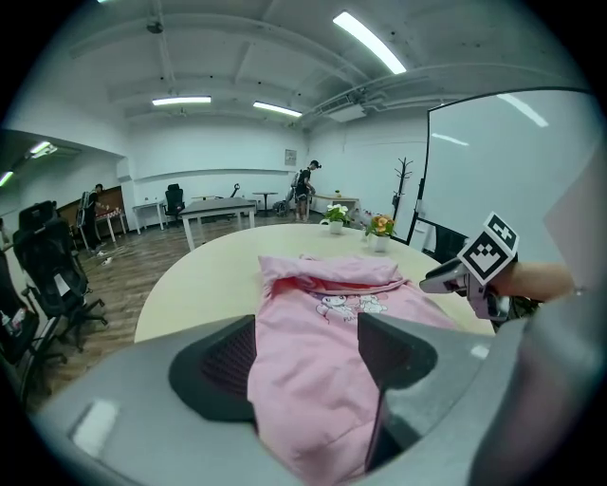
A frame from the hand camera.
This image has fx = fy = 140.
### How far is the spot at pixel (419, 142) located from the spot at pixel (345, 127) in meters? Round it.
2.2 m

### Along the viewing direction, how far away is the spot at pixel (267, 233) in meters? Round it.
0.7 m

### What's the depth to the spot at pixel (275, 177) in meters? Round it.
4.6 m

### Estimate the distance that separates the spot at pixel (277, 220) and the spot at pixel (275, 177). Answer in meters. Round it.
1.9 m

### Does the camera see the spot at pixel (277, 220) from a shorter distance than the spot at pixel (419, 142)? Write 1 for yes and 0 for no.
0

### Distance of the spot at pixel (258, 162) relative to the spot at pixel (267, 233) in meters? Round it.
4.4 m

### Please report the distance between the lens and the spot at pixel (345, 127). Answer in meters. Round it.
3.3 m

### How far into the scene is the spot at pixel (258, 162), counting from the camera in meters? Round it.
4.1 m

